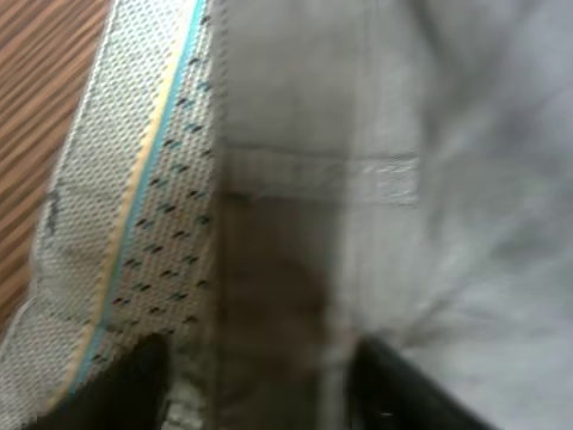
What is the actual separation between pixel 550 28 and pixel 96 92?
0.12 meters

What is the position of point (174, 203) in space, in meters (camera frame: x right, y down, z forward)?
(-0.027, -0.003, 0.093)

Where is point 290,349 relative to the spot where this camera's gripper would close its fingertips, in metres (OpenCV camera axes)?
(0.007, 0.000, 0.002)

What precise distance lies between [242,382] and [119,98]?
0.255ft

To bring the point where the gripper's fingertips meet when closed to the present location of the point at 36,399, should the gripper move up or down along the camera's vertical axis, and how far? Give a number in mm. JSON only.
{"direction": "down", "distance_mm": 17}

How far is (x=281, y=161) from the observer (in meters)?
0.10

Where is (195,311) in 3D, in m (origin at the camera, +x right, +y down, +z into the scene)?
(-0.022, 0.023, 0.093)

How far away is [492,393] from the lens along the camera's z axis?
102 millimetres

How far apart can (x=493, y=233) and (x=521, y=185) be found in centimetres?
1.4

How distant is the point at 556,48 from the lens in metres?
0.10

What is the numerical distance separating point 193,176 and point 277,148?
0.02m

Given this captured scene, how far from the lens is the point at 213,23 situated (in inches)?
3.73

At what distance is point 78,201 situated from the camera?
94mm

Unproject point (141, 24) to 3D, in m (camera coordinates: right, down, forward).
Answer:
(-0.037, -0.048, 0.096)

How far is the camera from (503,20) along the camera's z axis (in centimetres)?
9.8

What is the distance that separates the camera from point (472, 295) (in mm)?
99

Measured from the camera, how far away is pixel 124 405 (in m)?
0.07

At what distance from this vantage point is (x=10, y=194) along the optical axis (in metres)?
0.10

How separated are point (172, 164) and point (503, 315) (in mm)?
91

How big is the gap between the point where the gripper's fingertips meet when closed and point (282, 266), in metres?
0.02

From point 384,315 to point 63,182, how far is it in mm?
89

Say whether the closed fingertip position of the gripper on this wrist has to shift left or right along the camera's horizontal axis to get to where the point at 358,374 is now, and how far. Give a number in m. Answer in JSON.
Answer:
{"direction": "right", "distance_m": 0.023}
